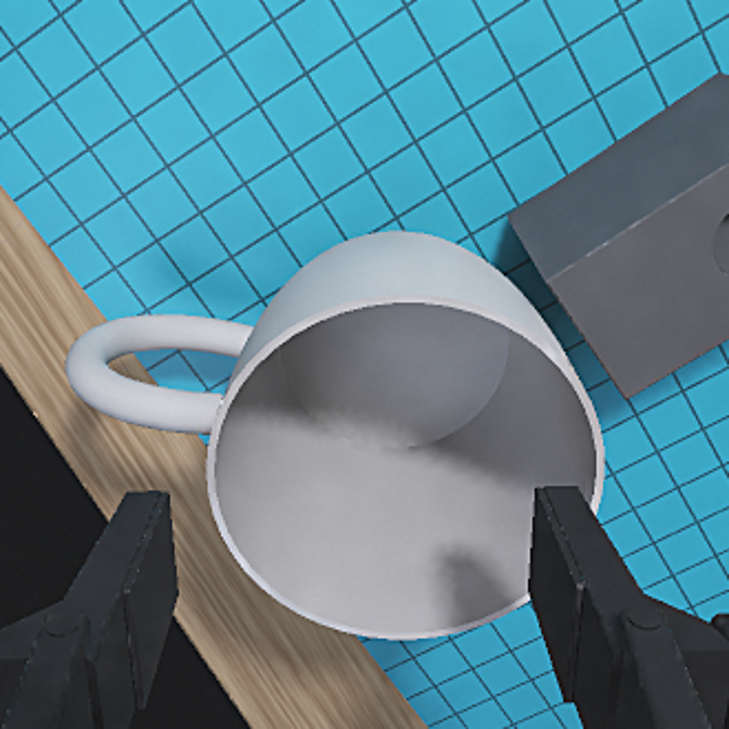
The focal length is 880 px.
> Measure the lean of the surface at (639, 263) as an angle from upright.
90 degrees
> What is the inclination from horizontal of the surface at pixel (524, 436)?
82 degrees
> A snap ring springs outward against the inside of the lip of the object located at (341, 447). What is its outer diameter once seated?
8.5 cm
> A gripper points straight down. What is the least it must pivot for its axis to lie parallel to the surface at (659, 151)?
0 degrees
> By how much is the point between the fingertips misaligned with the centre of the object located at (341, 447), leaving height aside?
1.1 cm
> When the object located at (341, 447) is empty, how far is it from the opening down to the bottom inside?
7.9 cm
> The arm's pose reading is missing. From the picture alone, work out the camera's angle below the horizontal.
66 degrees
